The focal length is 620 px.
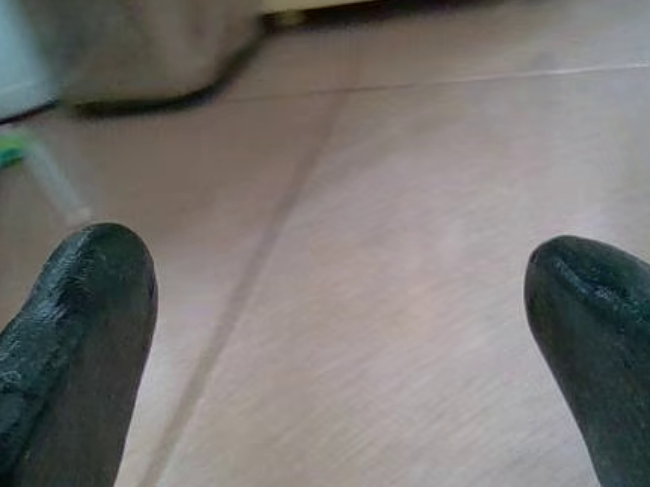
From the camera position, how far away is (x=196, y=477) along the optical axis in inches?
6.59

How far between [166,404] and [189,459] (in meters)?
0.024

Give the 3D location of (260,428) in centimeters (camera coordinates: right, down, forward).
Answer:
(-1.9, 5.4, 17.6)

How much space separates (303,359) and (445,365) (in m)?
0.045

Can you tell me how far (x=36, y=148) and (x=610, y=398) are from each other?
14.26 inches

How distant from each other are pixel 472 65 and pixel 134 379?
11.90 inches

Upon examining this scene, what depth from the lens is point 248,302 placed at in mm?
222

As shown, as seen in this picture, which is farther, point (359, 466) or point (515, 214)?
point (515, 214)

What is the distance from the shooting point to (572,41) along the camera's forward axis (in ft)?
1.132

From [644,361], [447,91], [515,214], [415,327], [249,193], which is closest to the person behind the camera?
[644,361]

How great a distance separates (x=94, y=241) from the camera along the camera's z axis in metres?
0.088

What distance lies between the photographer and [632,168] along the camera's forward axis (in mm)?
241

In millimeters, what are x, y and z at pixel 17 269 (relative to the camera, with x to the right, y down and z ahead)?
(-136, 11, 266)

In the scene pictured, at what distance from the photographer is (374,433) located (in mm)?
168

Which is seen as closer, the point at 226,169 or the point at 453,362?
the point at 453,362

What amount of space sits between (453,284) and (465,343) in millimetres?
27

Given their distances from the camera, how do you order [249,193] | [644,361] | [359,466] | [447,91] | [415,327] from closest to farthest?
1. [644,361]
2. [359,466]
3. [415,327]
4. [249,193]
5. [447,91]

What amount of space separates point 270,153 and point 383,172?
0.065m

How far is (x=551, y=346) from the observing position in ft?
0.313

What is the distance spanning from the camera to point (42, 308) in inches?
2.87

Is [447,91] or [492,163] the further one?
[447,91]

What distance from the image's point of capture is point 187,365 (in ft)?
0.663

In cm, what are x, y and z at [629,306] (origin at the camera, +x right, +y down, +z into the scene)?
(3.8, 0.8, 7.5)
